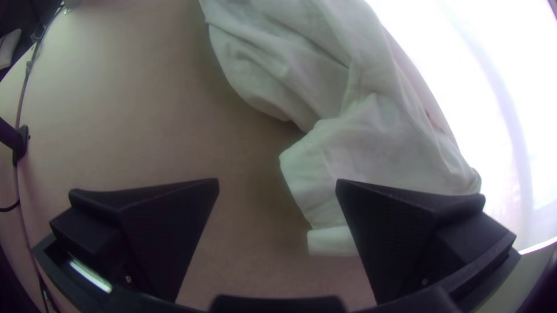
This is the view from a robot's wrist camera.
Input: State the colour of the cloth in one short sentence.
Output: The cloth is off-white.
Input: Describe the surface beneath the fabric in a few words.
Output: A plain, brownish-tan surface.
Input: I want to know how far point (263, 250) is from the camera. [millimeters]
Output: 151
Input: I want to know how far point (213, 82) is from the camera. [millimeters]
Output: 199
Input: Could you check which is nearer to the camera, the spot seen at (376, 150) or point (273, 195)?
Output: spot seen at (376, 150)
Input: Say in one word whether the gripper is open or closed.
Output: Open
